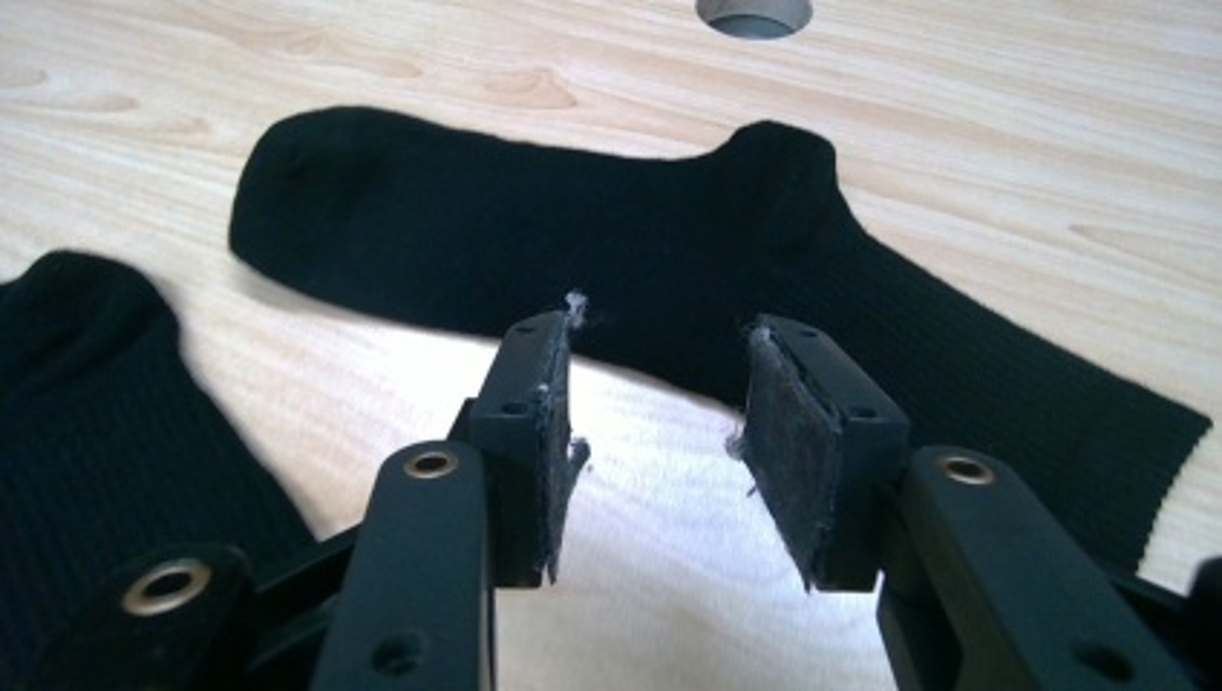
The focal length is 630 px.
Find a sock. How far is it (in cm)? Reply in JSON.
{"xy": [430, 223], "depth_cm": 19.7}
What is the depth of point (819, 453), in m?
0.076
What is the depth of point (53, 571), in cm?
14.5
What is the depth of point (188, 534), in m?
0.146
